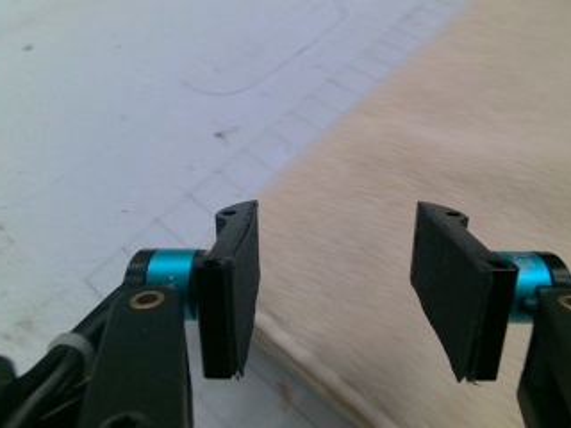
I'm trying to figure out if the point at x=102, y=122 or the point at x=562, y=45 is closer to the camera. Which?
the point at x=102, y=122
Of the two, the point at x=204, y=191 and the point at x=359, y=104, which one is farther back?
the point at x=359, y=104
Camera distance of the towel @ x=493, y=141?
~21.4 cm
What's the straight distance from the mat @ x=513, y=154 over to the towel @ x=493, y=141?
~1.3 cm
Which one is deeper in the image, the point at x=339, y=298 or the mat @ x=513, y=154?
the mat @ x=513, y=154
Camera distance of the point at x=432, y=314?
~9.2 cm
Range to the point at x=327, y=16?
~29.4 cm
